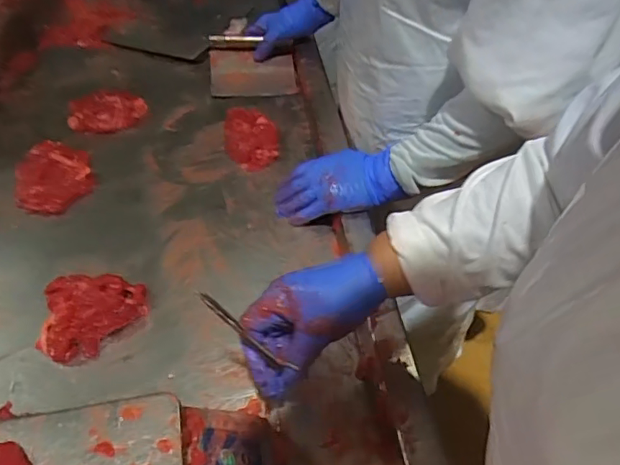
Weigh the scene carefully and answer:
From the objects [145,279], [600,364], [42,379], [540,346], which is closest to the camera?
[600,364]

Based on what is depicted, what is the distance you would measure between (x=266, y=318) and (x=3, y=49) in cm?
87.3

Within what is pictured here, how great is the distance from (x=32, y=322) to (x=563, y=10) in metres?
0.638

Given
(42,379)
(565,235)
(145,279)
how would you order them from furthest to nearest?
(145,279) → (42,379) → (565,235)

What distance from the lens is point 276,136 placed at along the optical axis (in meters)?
0.791

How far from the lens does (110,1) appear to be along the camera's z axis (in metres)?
1.045

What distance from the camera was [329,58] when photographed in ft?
4.533

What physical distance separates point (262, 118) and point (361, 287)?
1.384 feet

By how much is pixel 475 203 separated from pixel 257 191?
375 mm

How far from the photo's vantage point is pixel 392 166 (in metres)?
0.633

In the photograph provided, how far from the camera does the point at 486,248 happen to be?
17.27 inches

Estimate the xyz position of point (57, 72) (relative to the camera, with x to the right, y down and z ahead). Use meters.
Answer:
(-0.436, -0.277, 0.911)

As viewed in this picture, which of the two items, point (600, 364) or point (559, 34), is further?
point (559, 34)

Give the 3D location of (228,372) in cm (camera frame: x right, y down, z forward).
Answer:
(-8.9, 15.2, 57.5)

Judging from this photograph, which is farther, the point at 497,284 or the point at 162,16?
the point at 162,16

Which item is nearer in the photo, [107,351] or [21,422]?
[21,422]

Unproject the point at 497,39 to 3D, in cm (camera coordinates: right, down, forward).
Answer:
(17.3, -17.8, 49.5)

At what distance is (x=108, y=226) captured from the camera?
0.701m

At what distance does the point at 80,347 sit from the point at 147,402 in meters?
0.199

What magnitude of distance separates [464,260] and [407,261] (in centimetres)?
4.7

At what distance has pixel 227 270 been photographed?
2.197 ft

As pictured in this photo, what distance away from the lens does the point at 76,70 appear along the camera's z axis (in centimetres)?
92.5

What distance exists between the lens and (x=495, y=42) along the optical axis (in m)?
0.496
